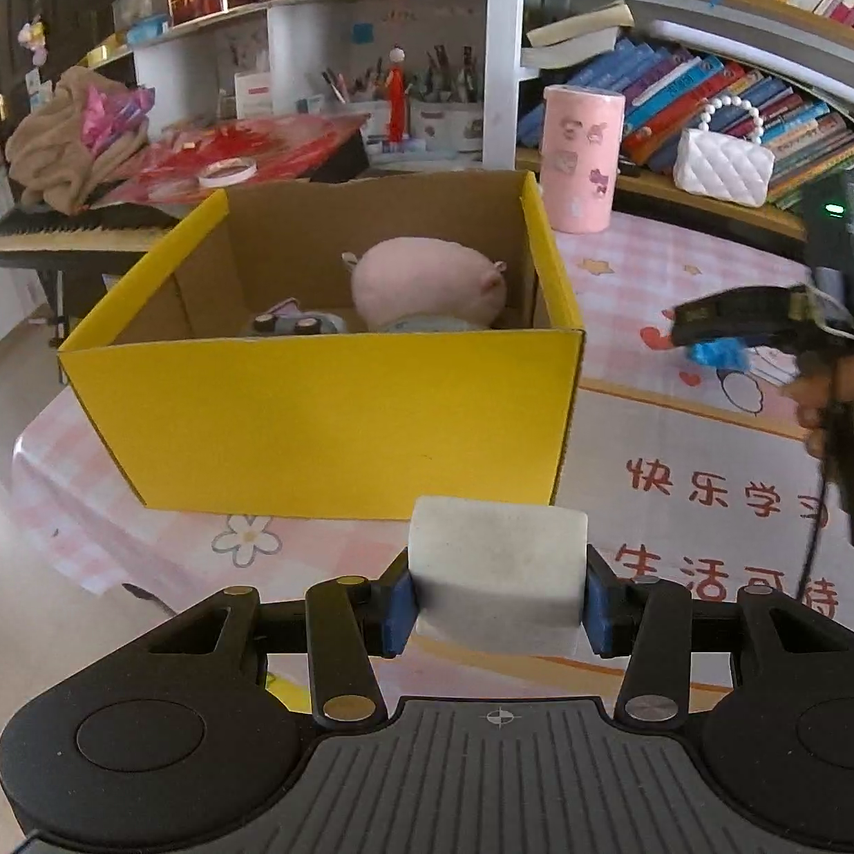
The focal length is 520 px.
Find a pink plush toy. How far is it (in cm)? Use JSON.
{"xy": [425, 285], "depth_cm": 32.5}
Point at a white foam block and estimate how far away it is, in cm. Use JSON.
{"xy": [498, 571], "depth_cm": 12.3}
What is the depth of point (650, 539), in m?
0.26
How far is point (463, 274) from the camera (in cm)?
33.5
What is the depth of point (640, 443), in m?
0.31
